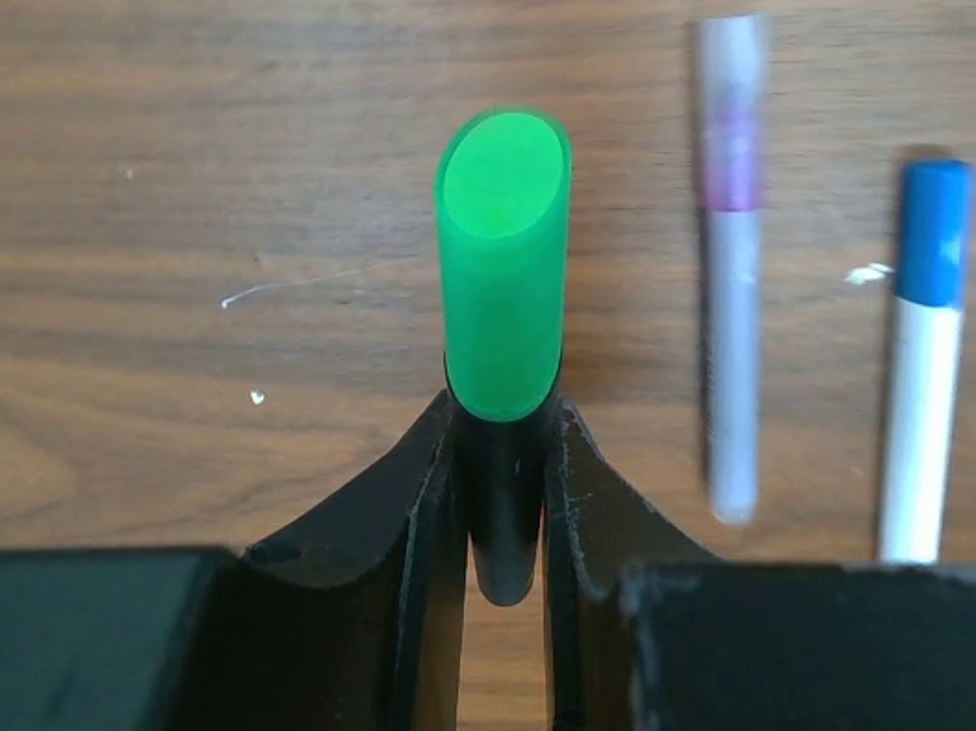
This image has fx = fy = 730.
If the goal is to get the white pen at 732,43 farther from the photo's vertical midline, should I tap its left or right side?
Left.
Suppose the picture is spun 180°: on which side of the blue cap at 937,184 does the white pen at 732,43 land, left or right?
Right.
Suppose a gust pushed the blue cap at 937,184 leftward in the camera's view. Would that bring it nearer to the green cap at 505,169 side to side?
Yes.
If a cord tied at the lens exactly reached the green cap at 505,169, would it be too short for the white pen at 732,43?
Yes.
